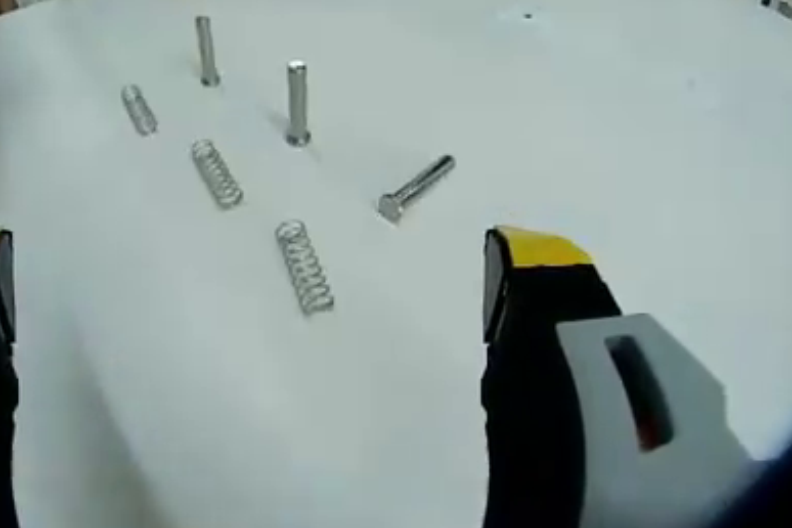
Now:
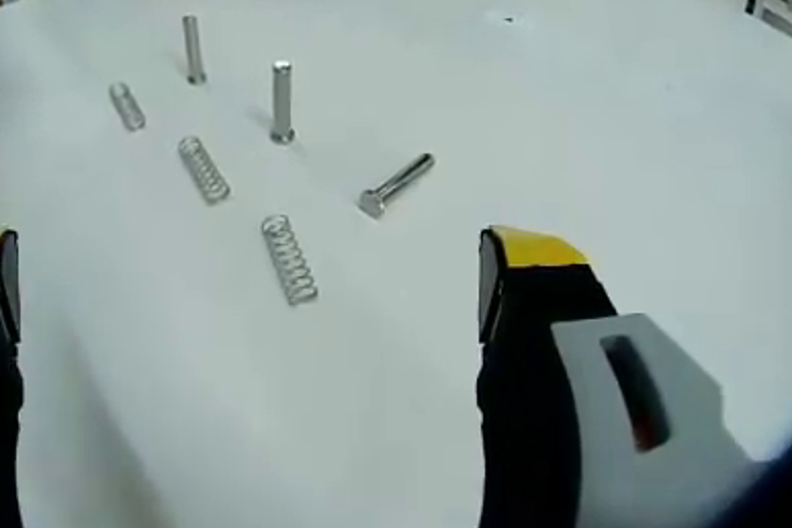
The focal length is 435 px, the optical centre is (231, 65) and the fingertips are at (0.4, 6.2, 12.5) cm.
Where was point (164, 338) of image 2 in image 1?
[175, 347]
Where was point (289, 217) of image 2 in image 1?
[305, 223]
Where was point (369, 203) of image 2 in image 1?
[388, 207]
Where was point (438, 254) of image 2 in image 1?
[455, 260]
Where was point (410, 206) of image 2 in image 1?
[428, 209]
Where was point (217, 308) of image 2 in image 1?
[230, 316]
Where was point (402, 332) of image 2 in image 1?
[417, 339]
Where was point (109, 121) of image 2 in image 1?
[121, 125]
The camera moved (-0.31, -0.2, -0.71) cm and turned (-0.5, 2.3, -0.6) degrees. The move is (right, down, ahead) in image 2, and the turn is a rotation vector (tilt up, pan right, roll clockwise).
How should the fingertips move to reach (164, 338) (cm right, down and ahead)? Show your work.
In image 1: (175, 347)
Lens distortion: too large to triangulate
Depth ≈ 17.9 cm
Right of the camera ≈ -3.3 cm
Down from the camera ≈ 13.3 cm
Offset = (right, down, depth) - fingertips = (-3.3, 13.3, 17.9) - (0.4, 6.2, 12.5) = (-3.7, 7.1, 5.4) cm
Would the fingertips close on that exact spot? no
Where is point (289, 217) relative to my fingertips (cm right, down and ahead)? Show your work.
In image 1: (305, 223)
Lens distortion: small
Without the rotation = (305, 223) rotated by (0.5, -2.3, 0.6) degrees = (285, 218)
Shift in x = 285 - 289 = -4 px, too small to triangulate
Depth ≈ 25.1 cm
Right of the camera ≈ 3.5 cm
Down from the camera ≈ 9.3 cm
Offset = (right, down, depth) - fingertips = (3.5, 9.3, 25.1) - (0.4, 6.2, 12.5) = (3.1, 3.1, 12.6) cm
Would the fingertips close on that exact spot? no
